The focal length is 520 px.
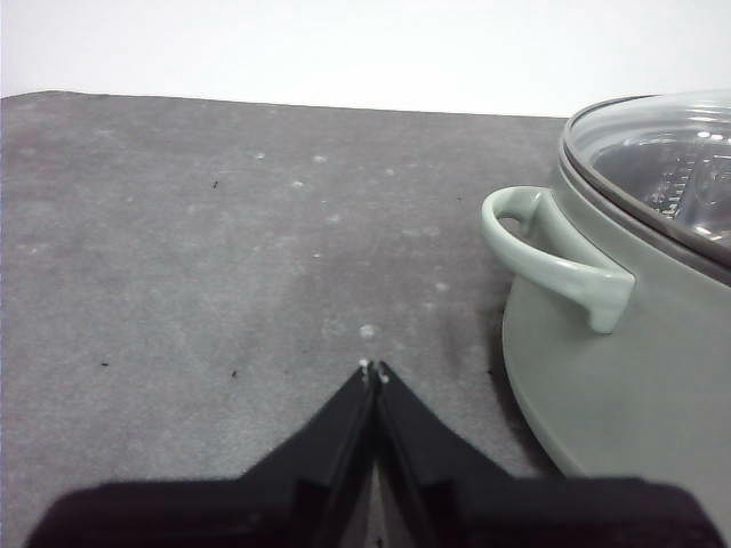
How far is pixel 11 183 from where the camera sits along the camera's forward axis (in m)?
0.480

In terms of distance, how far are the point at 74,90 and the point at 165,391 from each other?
2.046 ft

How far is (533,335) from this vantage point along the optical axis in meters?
0.232

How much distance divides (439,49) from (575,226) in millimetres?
570

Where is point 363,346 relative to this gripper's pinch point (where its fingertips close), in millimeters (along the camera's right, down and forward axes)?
(-6, 17, 185)

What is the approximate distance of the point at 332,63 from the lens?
0.701m

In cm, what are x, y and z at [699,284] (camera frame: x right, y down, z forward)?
(9.7, 0.3, 15.5)

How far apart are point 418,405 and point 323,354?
0.687 ft

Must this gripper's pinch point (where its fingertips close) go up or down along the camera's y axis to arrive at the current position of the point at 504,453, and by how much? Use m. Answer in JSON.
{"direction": "down", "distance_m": 0.062}

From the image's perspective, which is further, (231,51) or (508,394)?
(231,51)

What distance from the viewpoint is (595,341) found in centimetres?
19.2

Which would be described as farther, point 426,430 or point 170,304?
point 170,304

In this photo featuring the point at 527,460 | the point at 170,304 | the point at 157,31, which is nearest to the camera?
the point at 527,460

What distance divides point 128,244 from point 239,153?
20.5 cm

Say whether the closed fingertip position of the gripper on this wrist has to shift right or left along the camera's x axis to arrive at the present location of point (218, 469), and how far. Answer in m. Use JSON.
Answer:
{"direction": "left", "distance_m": 0.072}

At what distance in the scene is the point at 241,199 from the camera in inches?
18.72

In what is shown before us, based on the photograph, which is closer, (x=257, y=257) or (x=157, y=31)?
(x=257, y=257)

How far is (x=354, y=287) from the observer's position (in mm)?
369

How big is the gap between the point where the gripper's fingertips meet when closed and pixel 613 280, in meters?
0.092

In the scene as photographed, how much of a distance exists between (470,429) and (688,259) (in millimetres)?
148

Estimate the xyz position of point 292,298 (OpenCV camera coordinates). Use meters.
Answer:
(-0.056, 0.016, 0.355)

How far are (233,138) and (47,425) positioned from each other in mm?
419

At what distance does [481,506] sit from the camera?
0.054 meters

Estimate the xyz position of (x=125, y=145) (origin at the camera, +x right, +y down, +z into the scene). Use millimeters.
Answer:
(-272, -142, 570)

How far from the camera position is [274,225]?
0.439 metres

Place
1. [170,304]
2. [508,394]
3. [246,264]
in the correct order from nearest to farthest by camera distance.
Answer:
[508,394] < [170,304] < [246,264]

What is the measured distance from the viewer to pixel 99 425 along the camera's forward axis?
0.853ft
